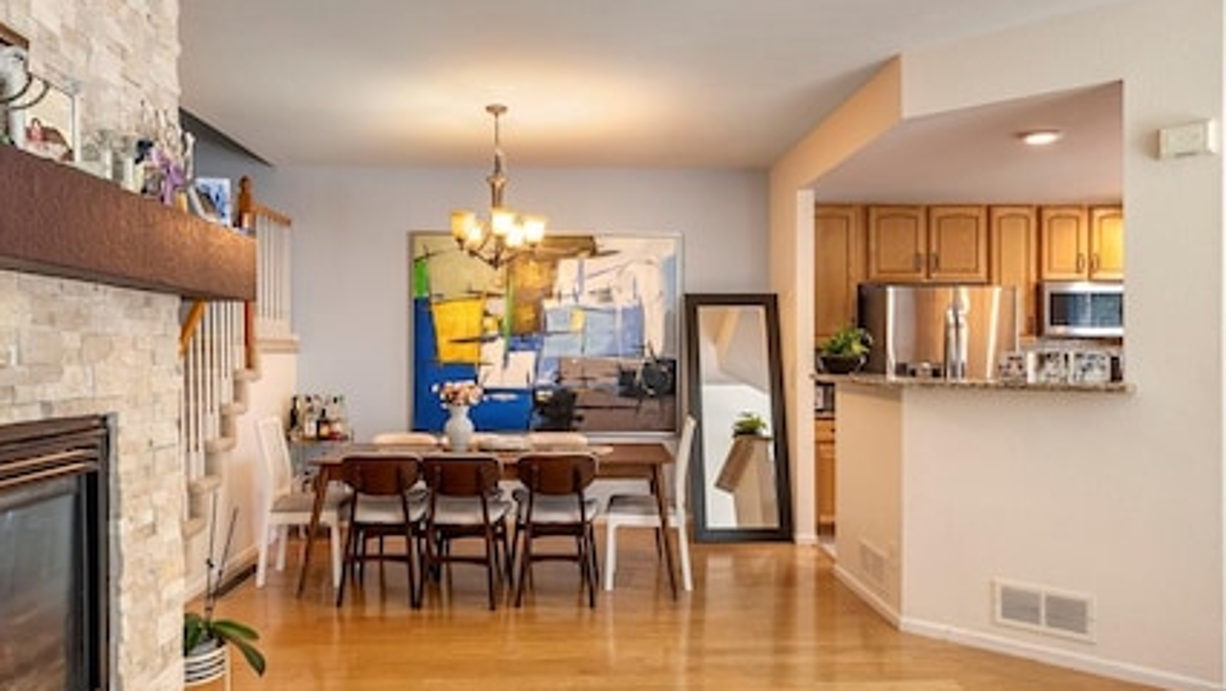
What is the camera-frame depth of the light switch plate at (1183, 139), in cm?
329.1
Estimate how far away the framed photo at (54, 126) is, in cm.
179.8
